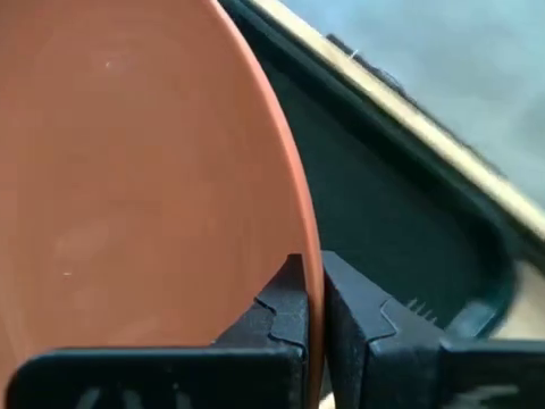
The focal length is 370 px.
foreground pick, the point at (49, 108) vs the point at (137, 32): The point at (137, 32).
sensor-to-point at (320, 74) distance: 13.5 in.
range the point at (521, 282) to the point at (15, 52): 14.6 in.
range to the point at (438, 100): 48.3 in.
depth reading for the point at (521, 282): 11.7 in.
